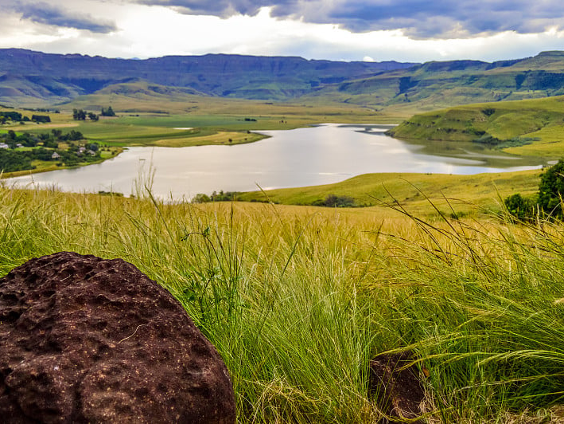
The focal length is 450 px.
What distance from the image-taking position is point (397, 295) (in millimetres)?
3480

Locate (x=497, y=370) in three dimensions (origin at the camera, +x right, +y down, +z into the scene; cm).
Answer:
(131, 96, 269)

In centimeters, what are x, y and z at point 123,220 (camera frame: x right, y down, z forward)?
(-210, 11, 604)

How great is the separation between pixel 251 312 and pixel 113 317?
1106 millimetres

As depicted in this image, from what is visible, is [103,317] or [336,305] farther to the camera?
[336,305]

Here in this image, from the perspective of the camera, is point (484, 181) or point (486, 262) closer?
point (486, 262)

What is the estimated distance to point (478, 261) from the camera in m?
3.21

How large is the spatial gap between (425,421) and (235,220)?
17.4ft

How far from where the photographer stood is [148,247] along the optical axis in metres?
4.30

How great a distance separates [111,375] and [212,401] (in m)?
0.46

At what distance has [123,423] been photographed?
1813 millimetres

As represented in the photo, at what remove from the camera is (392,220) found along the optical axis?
1201 centimetres

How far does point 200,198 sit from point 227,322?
8792 millimetres

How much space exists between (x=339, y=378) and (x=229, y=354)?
666 millimetres

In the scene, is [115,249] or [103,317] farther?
[115,249]

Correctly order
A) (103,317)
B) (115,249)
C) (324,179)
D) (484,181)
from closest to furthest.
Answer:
(103,317), (115,249), (484,181), (324,179)

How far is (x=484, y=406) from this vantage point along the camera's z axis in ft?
7.82

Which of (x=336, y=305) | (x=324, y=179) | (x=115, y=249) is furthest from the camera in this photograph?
(x=324, y=179)

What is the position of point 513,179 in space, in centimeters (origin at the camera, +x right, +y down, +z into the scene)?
(3216, -447, 6172)

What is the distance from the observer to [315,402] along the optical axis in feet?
8.02

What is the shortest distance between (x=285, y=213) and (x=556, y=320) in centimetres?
623

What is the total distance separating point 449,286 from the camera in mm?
3034

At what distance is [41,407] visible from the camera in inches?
71.6
